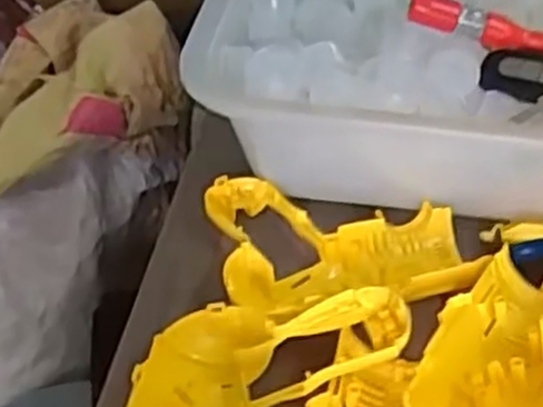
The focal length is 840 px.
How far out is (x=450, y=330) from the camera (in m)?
0.38

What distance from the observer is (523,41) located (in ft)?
1.46

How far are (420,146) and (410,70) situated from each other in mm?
45

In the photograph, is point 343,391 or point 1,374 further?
point 1,374

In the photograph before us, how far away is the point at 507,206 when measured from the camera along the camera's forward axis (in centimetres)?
46.6

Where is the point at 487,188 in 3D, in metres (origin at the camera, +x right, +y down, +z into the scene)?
(0.119, -0.008, 0.454)

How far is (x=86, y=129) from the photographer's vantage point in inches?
28.68

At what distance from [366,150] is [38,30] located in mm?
615

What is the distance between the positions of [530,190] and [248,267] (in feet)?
0.51

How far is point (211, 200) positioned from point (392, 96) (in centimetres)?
12.0

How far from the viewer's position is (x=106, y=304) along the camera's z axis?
2.602 feet

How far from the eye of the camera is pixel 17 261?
2.555ft

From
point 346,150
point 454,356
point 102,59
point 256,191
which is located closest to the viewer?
point 454,356

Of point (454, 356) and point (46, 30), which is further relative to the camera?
point (46, 30)

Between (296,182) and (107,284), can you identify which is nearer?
(296,182)

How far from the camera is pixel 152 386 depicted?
1.285ft

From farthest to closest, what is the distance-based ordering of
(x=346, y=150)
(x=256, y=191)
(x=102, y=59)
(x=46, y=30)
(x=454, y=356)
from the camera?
(x=46, y=30) → (x=102, y=59) → (x=256, y=191) → (x=346, y=150) → (x=454, y=356)

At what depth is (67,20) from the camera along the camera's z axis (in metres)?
0.94

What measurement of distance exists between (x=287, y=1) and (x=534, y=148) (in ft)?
0.67

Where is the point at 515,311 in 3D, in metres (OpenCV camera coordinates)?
(0.117, 0.052, 0.397)

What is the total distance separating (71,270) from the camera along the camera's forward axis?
0.78 metres

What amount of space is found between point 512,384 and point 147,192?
1.732ft

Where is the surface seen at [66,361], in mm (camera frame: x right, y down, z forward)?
(-186, 144, 791)
